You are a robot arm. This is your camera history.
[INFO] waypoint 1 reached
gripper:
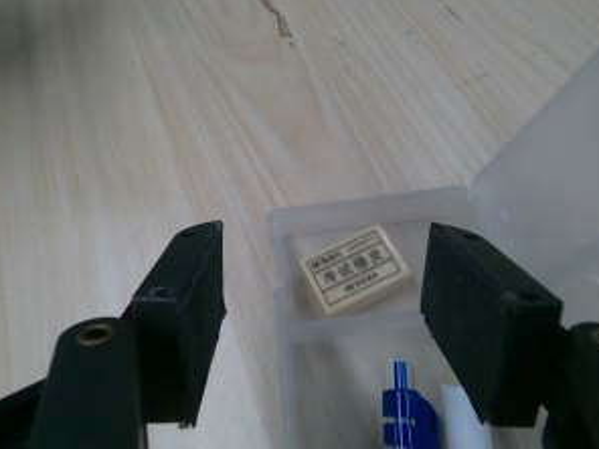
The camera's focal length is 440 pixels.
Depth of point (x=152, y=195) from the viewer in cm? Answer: 18.9 cm
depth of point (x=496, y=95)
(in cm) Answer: 20.0 cm
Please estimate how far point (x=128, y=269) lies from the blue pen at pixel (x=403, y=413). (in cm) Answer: 11.4 cm
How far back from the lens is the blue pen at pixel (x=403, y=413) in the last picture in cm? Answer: 13.3 cm
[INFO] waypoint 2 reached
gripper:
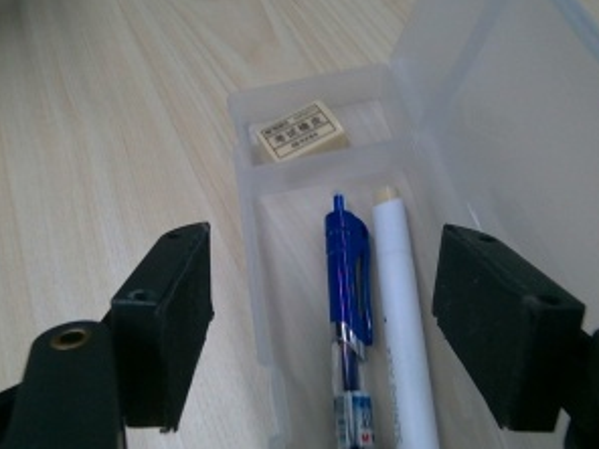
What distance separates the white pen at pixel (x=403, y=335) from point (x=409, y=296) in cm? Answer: 1.3 cm
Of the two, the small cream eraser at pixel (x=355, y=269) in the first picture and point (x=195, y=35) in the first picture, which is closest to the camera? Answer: the small cream eraser at pixel (x=355, y=269) in the first picture
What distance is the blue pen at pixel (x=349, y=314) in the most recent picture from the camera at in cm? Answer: 15.0 cm
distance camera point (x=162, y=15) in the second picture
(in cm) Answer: 25.6 cm
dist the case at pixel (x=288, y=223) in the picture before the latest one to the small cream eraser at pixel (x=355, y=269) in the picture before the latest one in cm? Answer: 3.6 cm
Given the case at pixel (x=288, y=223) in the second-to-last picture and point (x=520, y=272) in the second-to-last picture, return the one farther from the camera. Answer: the case at pixel (x=288, y=223) in the second-to-last picture
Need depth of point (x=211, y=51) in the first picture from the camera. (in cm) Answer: 22.9 cm
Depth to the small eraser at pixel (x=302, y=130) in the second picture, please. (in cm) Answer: 18.6 cm
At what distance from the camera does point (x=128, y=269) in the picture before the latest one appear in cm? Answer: 17.3 cm
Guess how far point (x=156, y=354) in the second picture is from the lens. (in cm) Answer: 6.8 cm
